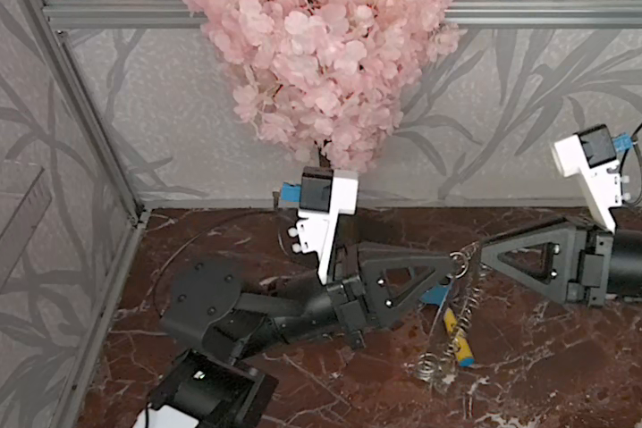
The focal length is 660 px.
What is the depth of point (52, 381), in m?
1.02
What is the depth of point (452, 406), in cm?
97.3
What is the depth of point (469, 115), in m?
1.13
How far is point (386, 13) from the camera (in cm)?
77.4
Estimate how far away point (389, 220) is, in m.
1.22
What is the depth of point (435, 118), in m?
1.13
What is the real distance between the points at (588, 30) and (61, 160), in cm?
85.7
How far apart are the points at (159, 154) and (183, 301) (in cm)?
77.7
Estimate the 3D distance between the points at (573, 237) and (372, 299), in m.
0.17
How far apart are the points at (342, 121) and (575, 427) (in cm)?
54.7
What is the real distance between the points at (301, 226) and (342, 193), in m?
0.05
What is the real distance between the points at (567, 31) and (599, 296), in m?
0.62
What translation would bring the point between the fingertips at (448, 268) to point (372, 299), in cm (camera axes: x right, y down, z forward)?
-6.5, 2.6, -1.6
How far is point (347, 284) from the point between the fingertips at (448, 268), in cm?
9.8
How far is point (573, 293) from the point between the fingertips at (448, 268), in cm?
10.8
